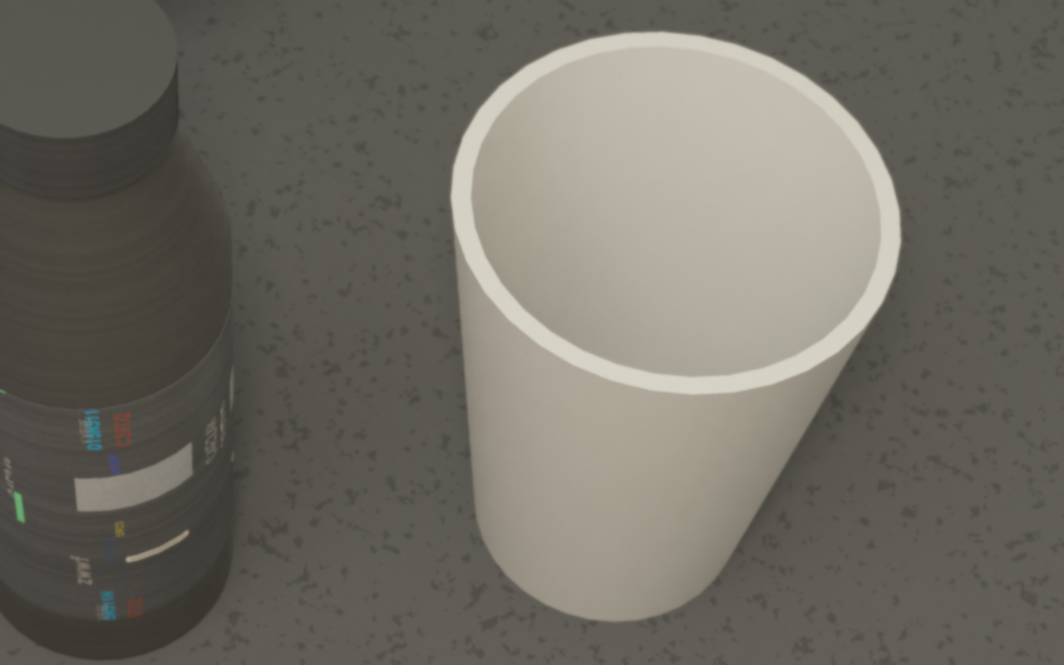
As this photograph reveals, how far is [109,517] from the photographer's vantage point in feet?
1.332

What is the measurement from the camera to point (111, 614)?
433 millimetres

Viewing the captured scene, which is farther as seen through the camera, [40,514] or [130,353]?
[40,514]

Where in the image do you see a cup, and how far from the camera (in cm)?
(654,270), 45.7 cm

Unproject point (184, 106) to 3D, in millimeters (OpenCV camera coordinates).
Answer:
(-71, -46, 518)

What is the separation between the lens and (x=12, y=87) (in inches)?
13.46

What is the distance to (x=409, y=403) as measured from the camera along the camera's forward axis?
48.3 cm

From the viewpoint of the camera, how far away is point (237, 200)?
0.506 meters

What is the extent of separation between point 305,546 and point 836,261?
0.371 ft

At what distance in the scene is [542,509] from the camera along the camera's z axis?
42.9 centimetres

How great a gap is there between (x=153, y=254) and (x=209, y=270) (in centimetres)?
1.4

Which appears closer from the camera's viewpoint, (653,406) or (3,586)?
(653,406)

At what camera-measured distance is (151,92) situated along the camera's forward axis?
34.4 centimetres

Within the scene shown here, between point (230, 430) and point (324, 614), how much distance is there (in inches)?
2.00

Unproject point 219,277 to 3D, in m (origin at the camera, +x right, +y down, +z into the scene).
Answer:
(-0.046, -0.008, 0.378)

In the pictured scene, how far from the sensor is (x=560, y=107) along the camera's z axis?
42.0 centimetres

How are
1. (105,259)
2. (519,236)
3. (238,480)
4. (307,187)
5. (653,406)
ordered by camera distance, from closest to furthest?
(105,259) → (653,406) → (519,236) → (238,480) → (307,187)

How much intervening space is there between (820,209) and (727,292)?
3.5 cm
